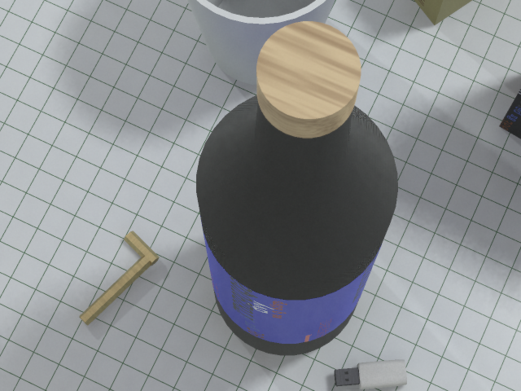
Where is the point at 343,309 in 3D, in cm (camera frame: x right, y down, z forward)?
(3.7, 5.1, 55.6)

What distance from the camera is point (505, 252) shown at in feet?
2.129

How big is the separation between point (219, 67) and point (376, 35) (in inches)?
3.48

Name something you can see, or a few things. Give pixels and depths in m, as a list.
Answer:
- bottle (295, 195): 0.416 m

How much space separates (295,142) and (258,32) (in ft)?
0.689

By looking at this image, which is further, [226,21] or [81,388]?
[81,388]

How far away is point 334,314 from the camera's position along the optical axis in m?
0.550

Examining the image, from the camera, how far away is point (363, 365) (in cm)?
62.3

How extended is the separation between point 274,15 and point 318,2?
0.386 feet

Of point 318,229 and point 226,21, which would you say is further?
point 226,21

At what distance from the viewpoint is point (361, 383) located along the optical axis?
62.0 cm

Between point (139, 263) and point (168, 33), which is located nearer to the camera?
point (139, 263)

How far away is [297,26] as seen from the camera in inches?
14.10

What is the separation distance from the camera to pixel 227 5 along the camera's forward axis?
2.239 ft

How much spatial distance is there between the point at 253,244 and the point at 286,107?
103mm

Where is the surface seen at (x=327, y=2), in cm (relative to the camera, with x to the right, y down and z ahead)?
(3.1, -8.9, 57.3)

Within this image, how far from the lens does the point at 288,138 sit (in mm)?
373

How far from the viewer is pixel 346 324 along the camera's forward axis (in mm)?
634
